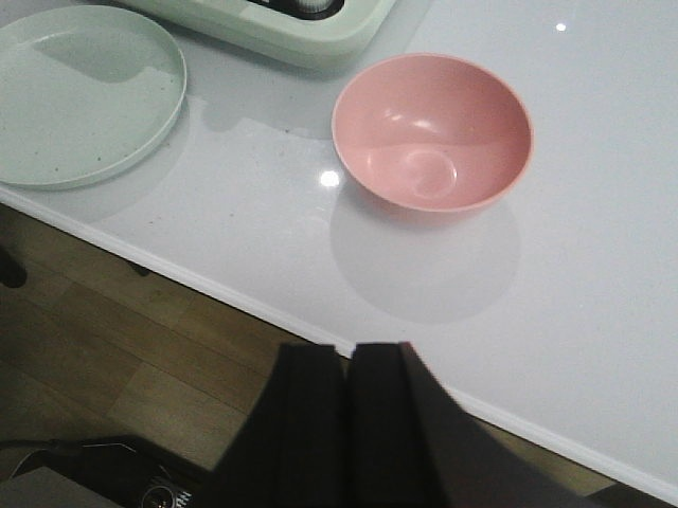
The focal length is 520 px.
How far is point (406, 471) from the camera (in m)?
0.075
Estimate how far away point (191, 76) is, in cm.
44.2
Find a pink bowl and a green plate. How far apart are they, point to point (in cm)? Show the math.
Pink bowl: pixel (431, 132), depth ~ 40.6 cm
Green plate: pixel (92, 74), depth ~ 43.5 cm
Offset in the image plane ~ 28.1 cm
Depth offset = 43.5 - 40.6 = 2.9 cm
Total distance = sqrt(offset in the image plane**2 + depth offset**2) = sqrt(28.1**2 + 2.9**2) = 28.2 cm
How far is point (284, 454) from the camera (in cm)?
7.6
